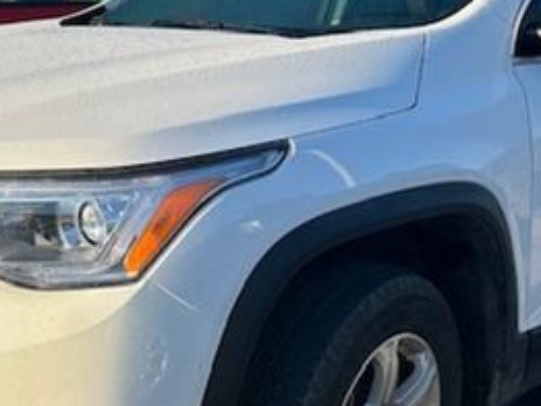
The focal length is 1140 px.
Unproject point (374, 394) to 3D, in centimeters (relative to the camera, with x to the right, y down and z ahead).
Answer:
(25, 47, 275)

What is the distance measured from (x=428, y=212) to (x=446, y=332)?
0.36 meters

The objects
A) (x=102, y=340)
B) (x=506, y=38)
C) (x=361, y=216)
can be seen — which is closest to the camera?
(x=102, y=340)

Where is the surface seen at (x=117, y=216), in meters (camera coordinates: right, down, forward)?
(-0.29, 0.03, 2.16)

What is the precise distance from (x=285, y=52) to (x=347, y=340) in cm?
73

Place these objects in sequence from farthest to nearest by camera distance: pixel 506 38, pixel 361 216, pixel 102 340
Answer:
pixel 506 38
pixel 361 216
pixel 102 340

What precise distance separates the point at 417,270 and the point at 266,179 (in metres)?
0.75

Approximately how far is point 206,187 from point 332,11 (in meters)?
1.19

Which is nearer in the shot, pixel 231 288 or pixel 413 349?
pixel 231 288

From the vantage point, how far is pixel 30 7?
5494 mm

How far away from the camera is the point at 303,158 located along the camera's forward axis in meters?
2.40

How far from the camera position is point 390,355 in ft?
8.90

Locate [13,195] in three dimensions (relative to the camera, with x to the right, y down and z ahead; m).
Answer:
(-0.49, -0.01, 2.18)

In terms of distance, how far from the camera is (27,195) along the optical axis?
217 centimetres

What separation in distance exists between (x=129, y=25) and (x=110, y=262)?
1.63 meters

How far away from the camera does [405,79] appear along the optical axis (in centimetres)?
274

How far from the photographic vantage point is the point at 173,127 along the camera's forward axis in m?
2.26

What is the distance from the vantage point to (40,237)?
218 cm

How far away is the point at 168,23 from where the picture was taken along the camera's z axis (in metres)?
3.56

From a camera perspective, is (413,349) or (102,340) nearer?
(102,340)

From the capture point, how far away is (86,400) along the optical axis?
2.13 m

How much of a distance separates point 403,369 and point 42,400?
1.04 meters

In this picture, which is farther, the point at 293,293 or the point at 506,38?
the point at 506,38
